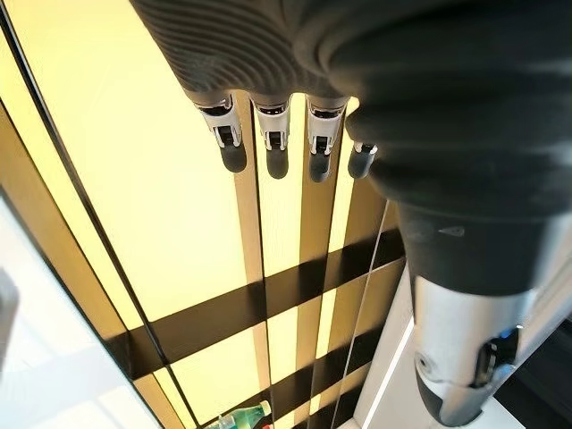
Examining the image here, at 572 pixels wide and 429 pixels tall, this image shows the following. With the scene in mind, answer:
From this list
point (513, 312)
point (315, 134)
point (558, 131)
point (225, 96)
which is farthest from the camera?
point (315, 134)

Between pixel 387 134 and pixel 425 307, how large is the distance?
0.05m

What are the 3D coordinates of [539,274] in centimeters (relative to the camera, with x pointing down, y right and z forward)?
(1.0, 5.7, 6.5)

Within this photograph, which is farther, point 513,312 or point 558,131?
point 513,312

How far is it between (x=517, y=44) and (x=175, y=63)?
8.3cm

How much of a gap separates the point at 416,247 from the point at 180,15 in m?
0.08

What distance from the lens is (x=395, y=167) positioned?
66 mm

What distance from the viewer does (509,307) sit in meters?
0.07

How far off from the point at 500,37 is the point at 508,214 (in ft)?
0.11

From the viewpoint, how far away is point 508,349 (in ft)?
0.26

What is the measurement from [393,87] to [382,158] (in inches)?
0.71

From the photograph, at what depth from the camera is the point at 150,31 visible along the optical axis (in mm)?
74

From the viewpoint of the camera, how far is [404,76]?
0.05 m

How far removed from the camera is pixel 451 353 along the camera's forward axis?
0.281 feet

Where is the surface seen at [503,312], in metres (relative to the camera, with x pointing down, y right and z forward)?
(0.021, 0.055, 0.072)

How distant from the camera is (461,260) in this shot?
2.68 inches

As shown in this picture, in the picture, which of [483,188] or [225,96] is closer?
[483,188]

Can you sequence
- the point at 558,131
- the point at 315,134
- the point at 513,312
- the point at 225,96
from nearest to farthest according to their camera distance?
the point at 558,131, the point at 513,312, the point at 225,96, the point at 315,134

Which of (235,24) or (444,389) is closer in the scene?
(235,24)

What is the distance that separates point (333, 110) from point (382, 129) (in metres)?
0.08

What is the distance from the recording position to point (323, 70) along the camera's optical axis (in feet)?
0.22

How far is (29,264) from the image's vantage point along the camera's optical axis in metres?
0.33

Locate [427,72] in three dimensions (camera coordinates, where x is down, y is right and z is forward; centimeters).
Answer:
(-2.9, 2.5, 5.1)
